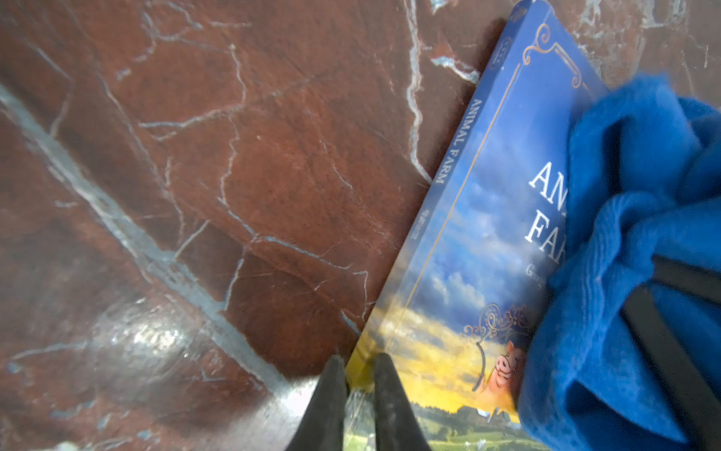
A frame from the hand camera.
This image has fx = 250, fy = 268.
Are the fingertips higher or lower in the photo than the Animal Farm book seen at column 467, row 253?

lower

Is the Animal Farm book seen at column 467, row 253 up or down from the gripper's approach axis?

up

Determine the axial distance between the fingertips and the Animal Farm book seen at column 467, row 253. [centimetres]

2.5 centimetres

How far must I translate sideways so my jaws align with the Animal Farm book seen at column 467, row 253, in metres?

0.045 metres to the right

